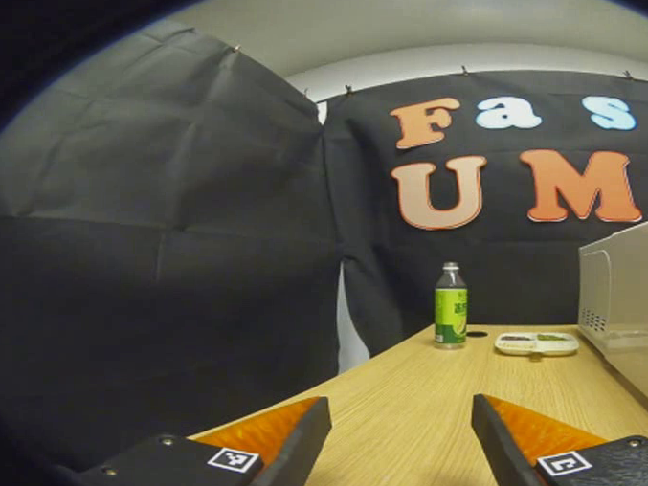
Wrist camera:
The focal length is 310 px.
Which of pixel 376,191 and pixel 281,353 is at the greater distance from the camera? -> pixel 376,191
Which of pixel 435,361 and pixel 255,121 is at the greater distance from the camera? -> pixel 255,121
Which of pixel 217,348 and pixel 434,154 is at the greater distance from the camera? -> pixel 434,154
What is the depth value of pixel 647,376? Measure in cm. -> 14.5
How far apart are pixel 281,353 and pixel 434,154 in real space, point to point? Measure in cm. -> 91.8
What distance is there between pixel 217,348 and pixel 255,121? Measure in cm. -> 82.4
